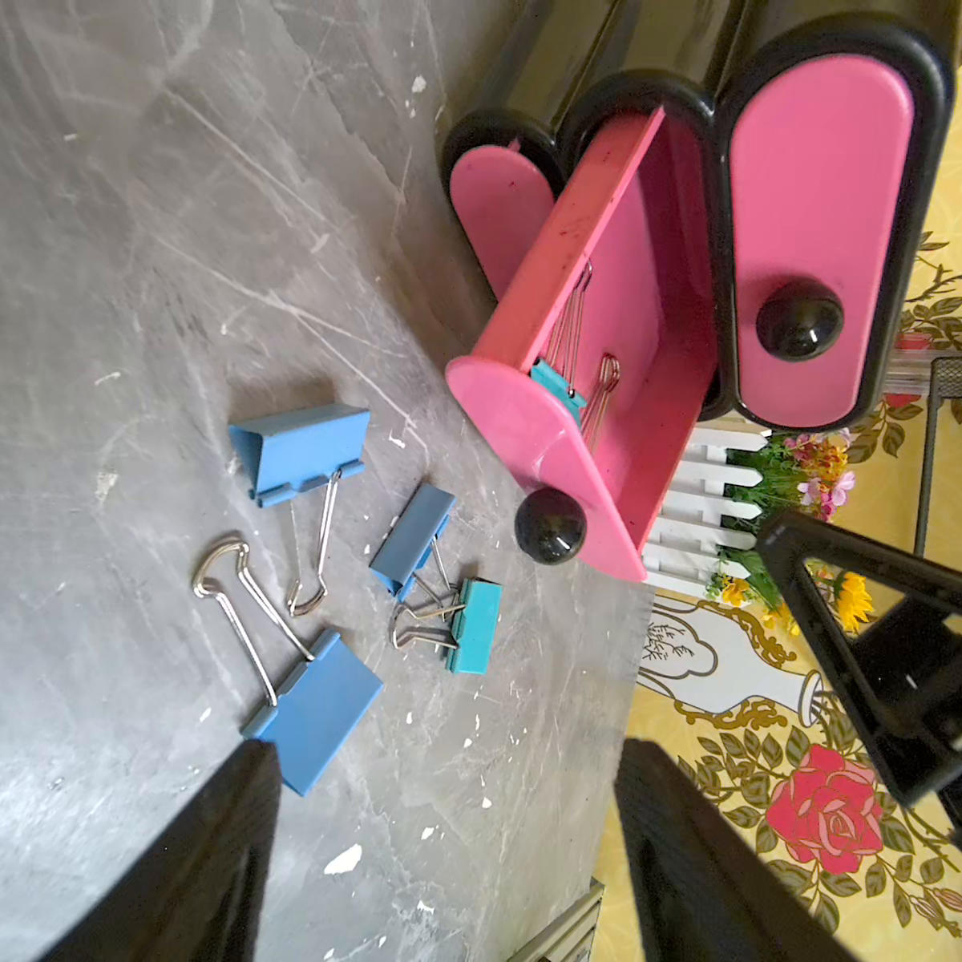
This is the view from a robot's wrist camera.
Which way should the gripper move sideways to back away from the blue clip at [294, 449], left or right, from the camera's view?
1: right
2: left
1

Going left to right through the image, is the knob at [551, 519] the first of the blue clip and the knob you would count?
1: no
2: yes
1

